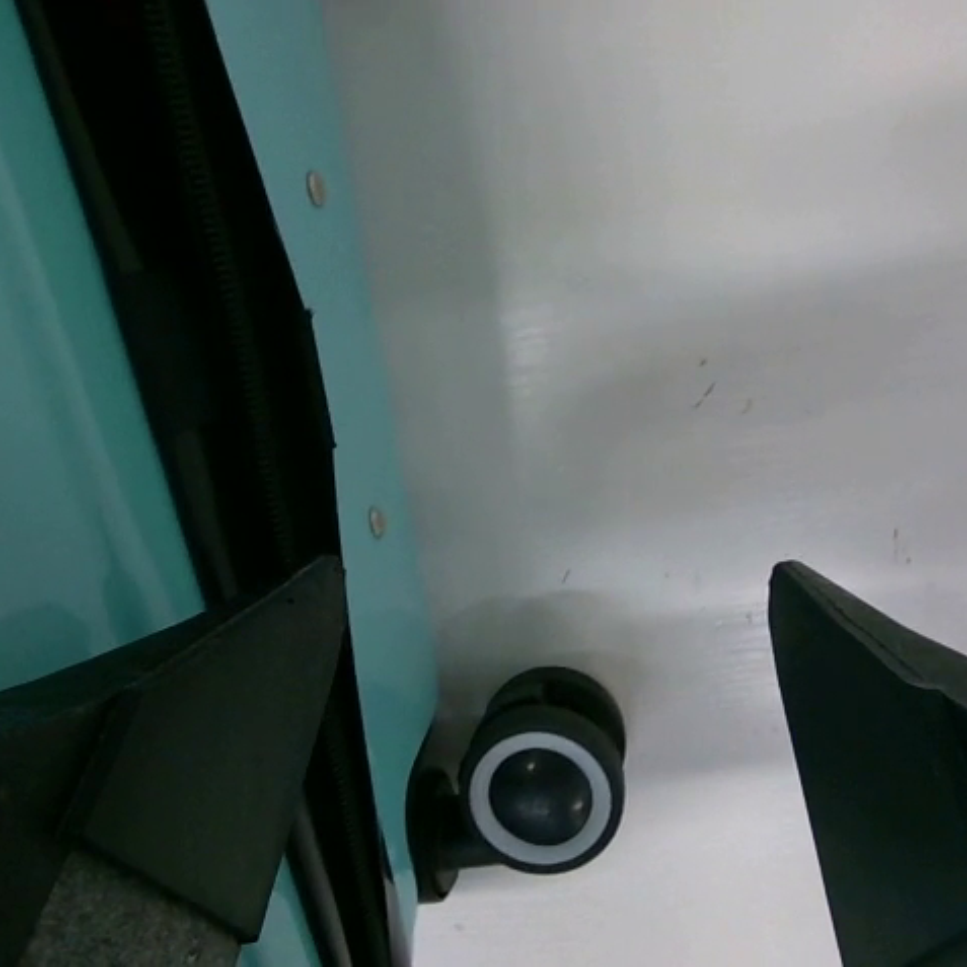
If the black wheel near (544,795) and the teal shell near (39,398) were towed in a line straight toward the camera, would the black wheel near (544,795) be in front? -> No.
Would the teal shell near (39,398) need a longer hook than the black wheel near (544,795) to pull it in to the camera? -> No.
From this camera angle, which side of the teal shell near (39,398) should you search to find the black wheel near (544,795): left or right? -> Right.
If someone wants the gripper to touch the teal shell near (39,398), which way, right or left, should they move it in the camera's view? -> Left.
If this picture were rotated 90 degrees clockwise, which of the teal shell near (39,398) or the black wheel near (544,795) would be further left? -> The black wheel.
